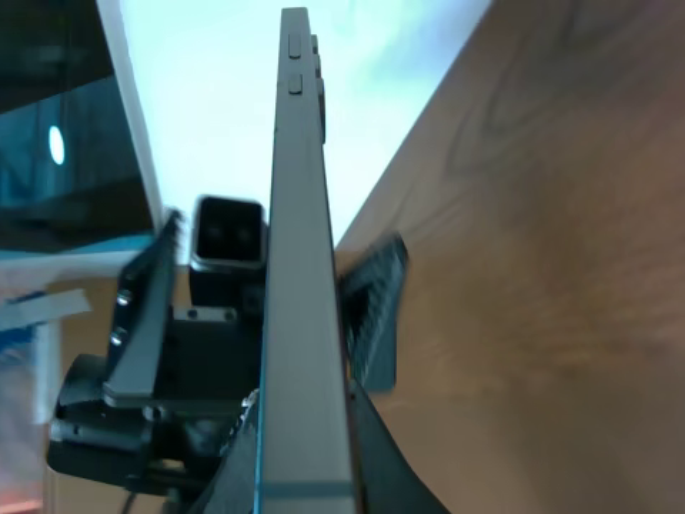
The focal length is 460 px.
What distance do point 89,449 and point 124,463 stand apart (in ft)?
0.074

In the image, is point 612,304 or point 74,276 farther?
point 74,276

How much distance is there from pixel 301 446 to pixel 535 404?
0.441 metres

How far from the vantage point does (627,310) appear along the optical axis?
1.167 ft

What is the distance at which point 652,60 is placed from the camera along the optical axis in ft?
1.065

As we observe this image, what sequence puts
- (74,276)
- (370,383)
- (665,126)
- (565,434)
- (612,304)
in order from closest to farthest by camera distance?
(370,383), (665,126), (612,304), (565,434), (74,276)

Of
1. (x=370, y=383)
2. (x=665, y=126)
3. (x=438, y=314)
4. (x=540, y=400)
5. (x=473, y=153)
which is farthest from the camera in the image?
(x=438, y=314)

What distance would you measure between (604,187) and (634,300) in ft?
0.280

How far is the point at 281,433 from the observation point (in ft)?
0.225

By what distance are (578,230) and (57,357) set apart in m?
0.664

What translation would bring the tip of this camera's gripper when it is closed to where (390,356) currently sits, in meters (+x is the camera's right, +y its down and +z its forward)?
(0.032, 0.012, 0.126)

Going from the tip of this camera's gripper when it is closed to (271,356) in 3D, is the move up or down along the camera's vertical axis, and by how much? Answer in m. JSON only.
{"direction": "up", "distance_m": 0.018}

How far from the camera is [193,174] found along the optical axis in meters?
0.650

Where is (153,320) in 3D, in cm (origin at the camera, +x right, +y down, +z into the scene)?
(-7.6, 2.5, 17.9)

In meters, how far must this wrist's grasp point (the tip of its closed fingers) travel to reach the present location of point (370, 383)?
0.132

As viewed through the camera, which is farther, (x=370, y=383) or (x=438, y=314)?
(x=438, y=314)

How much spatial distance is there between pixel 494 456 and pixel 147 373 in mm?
445

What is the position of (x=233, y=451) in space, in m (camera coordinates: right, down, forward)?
(-0.019, 0.034, 0.079)

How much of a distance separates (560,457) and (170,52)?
52.7 centimetres

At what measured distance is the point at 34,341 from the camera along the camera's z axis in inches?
24.53

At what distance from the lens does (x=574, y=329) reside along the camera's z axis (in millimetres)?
404

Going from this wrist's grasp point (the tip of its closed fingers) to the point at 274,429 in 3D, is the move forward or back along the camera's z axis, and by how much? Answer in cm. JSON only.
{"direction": "back", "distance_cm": 2.5}

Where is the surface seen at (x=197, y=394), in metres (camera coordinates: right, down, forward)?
(-0.064, 0.061, 0.200)

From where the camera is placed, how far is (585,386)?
0.397 m

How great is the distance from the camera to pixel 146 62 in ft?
1.482

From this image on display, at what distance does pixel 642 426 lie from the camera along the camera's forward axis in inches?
13.83

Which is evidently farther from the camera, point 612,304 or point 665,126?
point 612,304
